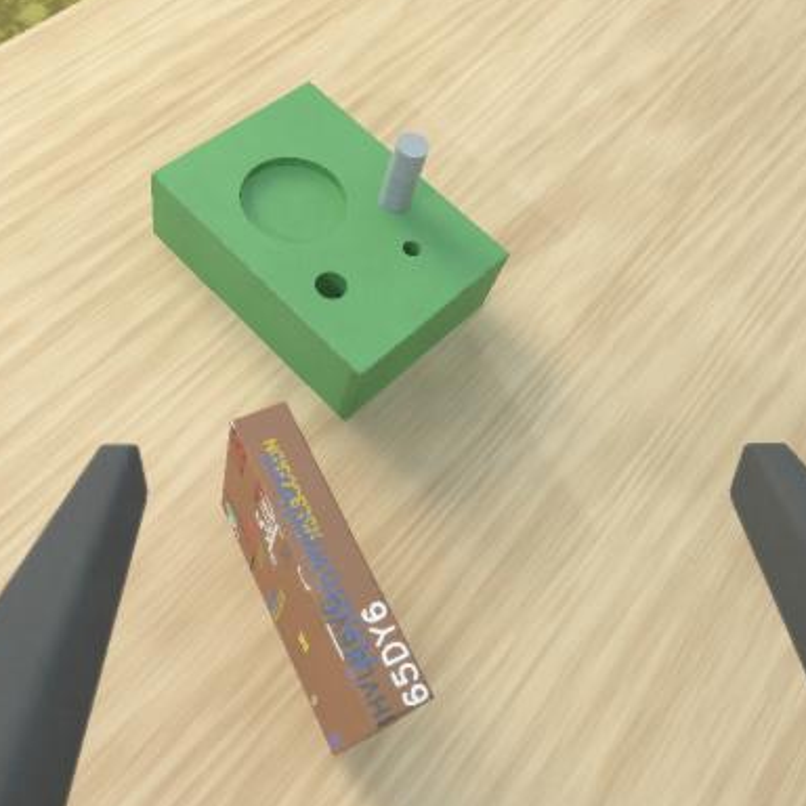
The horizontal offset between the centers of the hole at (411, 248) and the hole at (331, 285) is 1.2 inches.
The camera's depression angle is 61°.
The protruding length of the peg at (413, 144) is 1.1 inches.
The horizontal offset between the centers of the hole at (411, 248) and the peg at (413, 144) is 0.8 inches.
